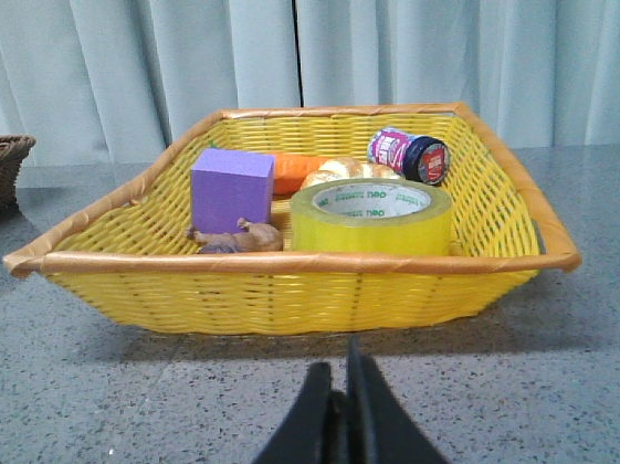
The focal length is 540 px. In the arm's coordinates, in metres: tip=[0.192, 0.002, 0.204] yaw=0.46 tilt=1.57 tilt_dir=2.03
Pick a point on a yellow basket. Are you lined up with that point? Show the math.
Yellow basket: at (316, 292)
Spot straight below the gripper: below the image
Gap right in the image ~ -0.019 m
Gap up in the image ~ 0.168 m
Image right, in the arm's axes = (cos(yaw), sin(yaw)) = (cos(0.46), sin(0.46)) = (0.896, 0.444)
Image up, in the arm's axes = (-sin(yaw), cos(yaw)) = (-0.444, 0.896)
Move = gap right * image right + gap up * image up = -0.019 * (0.896, 0.444) + 0.168 * (-0.444, 0.896) = (-0.092, 0.142) m
Target = tip + move = (0.192, 0.002) + (-0.092, 0.142) = (0.100, 0.144) m
Distance to move = sqrt((-0.092)**2 + 0.142**2) = 0.169 m
Lined up (within 0.02 m)? 0.169 >= 0.02, so no
